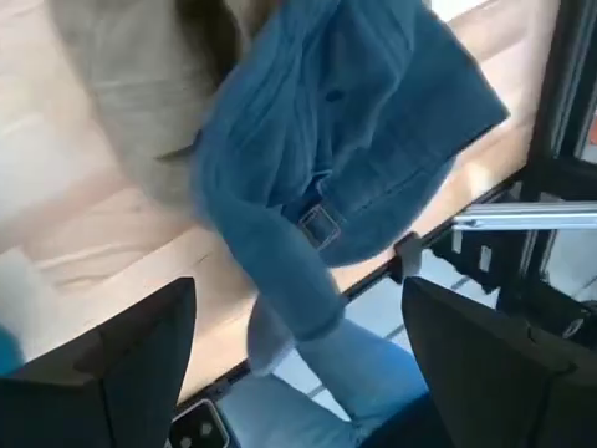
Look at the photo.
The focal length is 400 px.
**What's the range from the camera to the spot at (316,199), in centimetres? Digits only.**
24.1

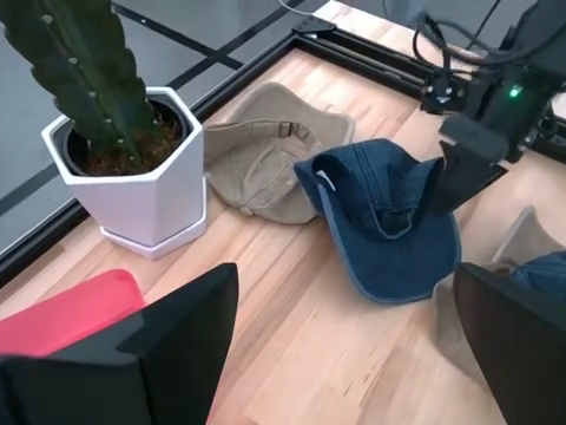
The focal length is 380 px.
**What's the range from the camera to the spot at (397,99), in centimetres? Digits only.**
61.5

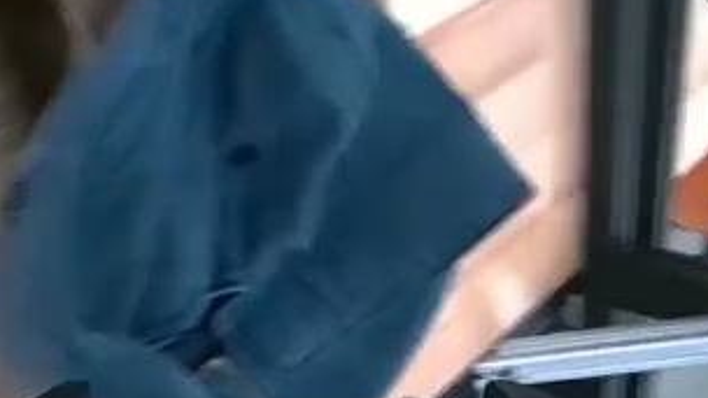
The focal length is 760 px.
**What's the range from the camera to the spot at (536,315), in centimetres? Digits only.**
48.4

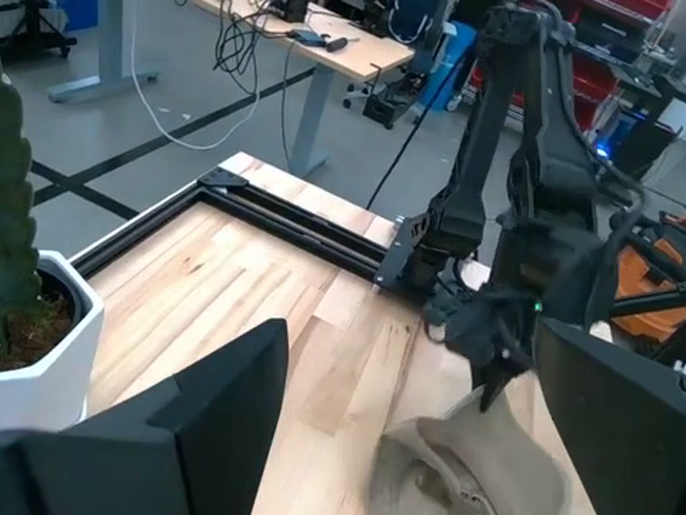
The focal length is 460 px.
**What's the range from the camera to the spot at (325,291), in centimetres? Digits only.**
67.6

